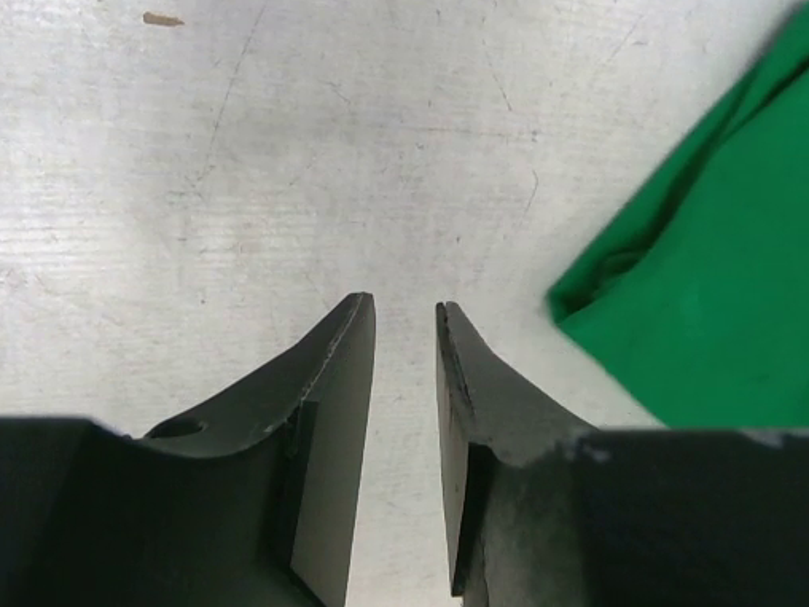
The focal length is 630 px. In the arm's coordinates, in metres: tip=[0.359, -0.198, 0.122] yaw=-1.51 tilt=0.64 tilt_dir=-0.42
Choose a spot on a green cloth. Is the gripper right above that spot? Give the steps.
Green cloth: pixel (739, 290)
Going straight down, the gripper lands at: (327, 202)
Offset right in the picture ≈ 0.203 m
Offset up in the picture ≈ -0.059 m
Picture right, in the arm's axes = (cos(yaw), sin(yaw)) = (cos(-1.51), sin(-1.51)) = (0.061, -0.998)
Picture up, in the arm's axes = (-sin(yaw), cos(yaw)) = (0.998, 0.061)
Move = offset right × picture right + offset up × picture up = 0.203 × (0.061, -0.998) + (-0.059) × (0.998, 0.061) = (-0.046, -0.206) m
Goal = tip + move = (0.359, -0.198) + (-0.046, -0.206) = (0.313, -0.404) m
Length of the move = √((-0.046)² + (-0.206)²) = 0.211 m
Lined up (within 0.02 m)? 0.211 ≥ 0.02, so no
